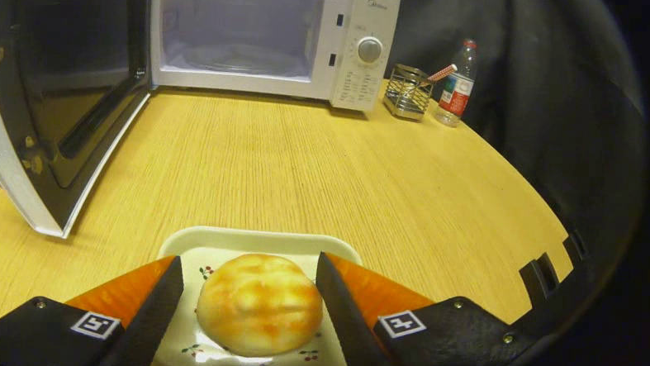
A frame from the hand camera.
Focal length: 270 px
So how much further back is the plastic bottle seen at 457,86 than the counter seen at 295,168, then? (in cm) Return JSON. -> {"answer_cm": 18.8}
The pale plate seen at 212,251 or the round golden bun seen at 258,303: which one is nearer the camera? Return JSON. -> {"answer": "round golden bun"}
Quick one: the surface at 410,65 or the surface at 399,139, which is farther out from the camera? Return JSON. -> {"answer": "surface at 410,65"}
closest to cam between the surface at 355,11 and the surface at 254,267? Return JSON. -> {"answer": "surface at 254,267"}
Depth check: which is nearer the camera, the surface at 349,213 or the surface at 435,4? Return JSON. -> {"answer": "surface at 349,213"}
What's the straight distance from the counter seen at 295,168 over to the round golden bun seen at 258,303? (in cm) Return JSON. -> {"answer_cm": 20.2}
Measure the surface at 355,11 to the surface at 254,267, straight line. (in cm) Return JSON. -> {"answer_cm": 38.2}
